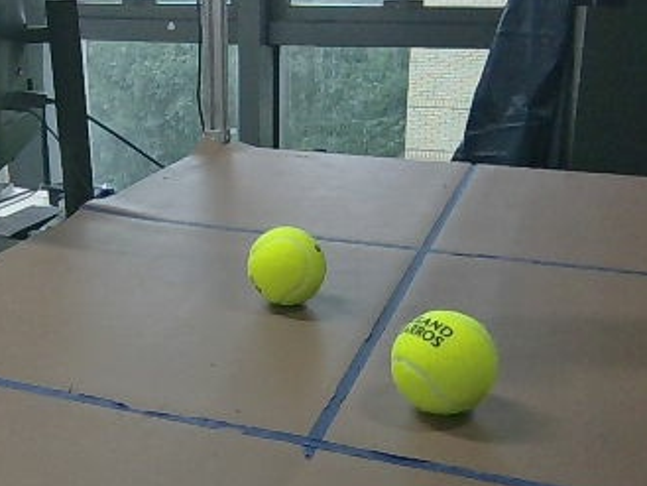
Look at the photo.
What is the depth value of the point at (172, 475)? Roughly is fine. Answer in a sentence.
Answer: The depth of the point at (172, 475) is 535mm.
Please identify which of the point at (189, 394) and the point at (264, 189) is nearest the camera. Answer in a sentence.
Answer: Between the point at (189, 394) and the point at (264, 189), the one more in the foreground is the point at (189, 394).
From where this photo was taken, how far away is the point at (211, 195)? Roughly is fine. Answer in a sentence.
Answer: In camera coordinates, the point at (211, 195) has a depth of 1138mm.
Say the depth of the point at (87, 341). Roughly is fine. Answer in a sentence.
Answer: In camera coordinates, the point at (87, 341) has a depth of 709mm.
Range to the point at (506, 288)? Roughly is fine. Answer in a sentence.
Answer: In this image, the depth of the point at (506, 288) is roughly 850mm.
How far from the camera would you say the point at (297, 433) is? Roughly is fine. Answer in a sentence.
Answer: Relative to the camera, the point at (297, 433) sits at a depth of 587mm.
